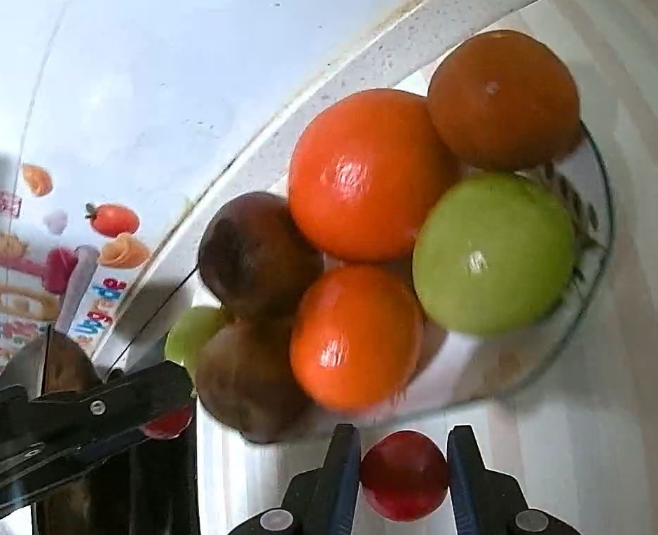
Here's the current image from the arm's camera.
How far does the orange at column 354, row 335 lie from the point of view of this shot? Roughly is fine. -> 150 mm
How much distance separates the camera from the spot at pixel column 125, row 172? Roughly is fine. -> 347 mm
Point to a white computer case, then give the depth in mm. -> I can't tell, because I don't see any white computer case.
